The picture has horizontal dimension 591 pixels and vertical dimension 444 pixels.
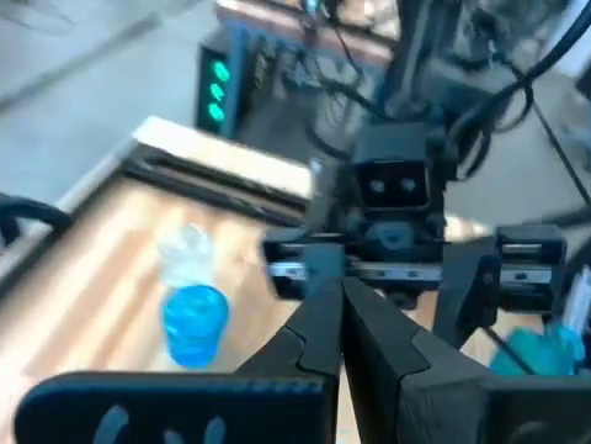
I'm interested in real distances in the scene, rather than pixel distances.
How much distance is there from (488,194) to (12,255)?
263.1cm

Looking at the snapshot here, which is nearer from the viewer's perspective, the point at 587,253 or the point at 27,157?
the point at 587,253

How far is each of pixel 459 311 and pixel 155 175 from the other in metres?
0.569

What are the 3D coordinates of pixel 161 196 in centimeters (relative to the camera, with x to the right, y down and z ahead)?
(-21.5, -4.1, 65.0)

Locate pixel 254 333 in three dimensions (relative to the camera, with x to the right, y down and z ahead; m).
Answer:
(-0.052, 0.142, 0.508)

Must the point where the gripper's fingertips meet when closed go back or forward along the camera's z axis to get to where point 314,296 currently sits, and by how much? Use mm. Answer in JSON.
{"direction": "back", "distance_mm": 19}

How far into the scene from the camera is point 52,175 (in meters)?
1.846

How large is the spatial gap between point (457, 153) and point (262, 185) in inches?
18.12

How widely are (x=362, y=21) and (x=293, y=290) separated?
1521 mm

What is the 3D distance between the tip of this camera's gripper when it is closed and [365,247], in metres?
0.153

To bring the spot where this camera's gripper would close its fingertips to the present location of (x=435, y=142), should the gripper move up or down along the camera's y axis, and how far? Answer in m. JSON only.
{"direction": "up", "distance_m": 0.065}

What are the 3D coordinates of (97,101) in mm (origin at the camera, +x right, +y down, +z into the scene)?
(-1147, -698, 2348)

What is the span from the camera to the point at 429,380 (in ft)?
0.181

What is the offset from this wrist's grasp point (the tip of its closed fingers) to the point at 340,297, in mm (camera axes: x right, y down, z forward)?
(-3, -3, -20)

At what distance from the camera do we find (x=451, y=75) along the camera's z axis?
0.254m

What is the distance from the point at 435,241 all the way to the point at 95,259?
459mm

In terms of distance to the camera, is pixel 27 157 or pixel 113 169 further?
pixel 27 157

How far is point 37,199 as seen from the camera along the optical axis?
1721 mm

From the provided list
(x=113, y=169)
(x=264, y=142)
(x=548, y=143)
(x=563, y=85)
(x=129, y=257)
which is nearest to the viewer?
(x=129, y=257)

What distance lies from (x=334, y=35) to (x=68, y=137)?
1.449 meters

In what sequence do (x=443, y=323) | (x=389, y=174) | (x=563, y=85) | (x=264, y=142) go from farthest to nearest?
1. (x=563, y=85)
2. (x=264, y=142)
3. (x=389, y=174)
4. (x=443, y=323)

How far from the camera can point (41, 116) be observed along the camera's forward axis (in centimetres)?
213.1

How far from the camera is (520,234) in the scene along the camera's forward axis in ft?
0.700

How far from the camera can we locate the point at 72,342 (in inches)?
17.69

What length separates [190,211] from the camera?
639 millimetres

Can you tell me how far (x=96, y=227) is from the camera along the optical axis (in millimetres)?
574

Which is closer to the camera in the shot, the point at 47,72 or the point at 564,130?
the point at 47,72
